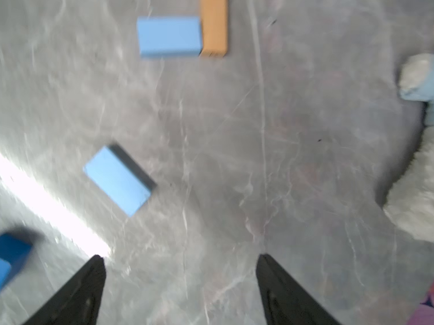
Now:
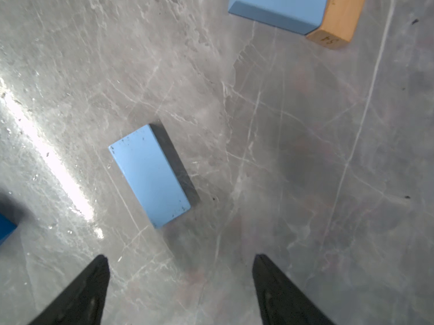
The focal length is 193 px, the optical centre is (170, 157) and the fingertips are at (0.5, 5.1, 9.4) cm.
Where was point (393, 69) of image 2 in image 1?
[270, 56]
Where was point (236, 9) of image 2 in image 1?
[145, 55]
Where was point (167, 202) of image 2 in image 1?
[133, 195]
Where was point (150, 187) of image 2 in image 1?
[119, 189]
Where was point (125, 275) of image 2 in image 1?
[121, 261]
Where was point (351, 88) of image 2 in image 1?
[245, 78]
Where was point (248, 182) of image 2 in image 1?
[193, 165]
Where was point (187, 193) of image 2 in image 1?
[148, 186]
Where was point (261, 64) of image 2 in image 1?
[175, 83]
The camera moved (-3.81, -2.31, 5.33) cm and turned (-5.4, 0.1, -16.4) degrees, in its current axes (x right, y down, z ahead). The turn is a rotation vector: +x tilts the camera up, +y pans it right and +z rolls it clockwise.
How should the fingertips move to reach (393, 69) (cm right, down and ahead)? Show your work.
Match in image 1: (270, 56)
Lens distortion: small
With the camera's turn undone = (270, 56) rotated by (5.4, -0.1, 16.4) degrees = (303, 67)
Shift in x = 303 − 393 = -90 px
Pixels from centre = 303 − 170 = 133 px
Depth = (focal length × move right − pixels from centre × move ahead) / shift = (193 × (-3.81) − 133 × 5.33) / (-90) = (-735.33 − 708.89) / (-90) = -1444.22 / (-90) = 16.0 cm
Right of the camera ≈ 18.5 cm
Down from the camera ≈ -6.9 cm
From the fingertips = (right, down, depth) − fingertips = (18.5, -6.9, 16.0) − (0.5, 5.1, 9.4) = (18.0, -12.0, 6.6) cm
Would the fingertips close on that exact spot? no
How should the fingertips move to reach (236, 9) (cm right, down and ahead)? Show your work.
Match in image 1: (145, 55)
Lens distortion: small
With the camera's turn undone = (145, 55) rotated by (5.4, -0.1, 16.4) degrees = (177, 27)
Shift in x = 177 − 236 = -59 px
Pixels from centre = 177 − 170 = 7 px
Depth = (focal length × move right − pixels from centre × move ahead) / shift = (193 × (-3.81) − 7 × 5.33) / (-59) = (-735.33 − 37.31) / (-59) = -772.64 / (-59) = 13.1 cm
Right of the camera ≈ 4.5 cm
Down from the camera ≈ -9.4 cm
From the fingertips = (right, down, depth) − fingertips = (4.5, -9.4, 13.1) − (0.5, 5.1, 9.4) = (4.0, -14.5, 3.7) cm
Would the fingertips close on that exact spot? no
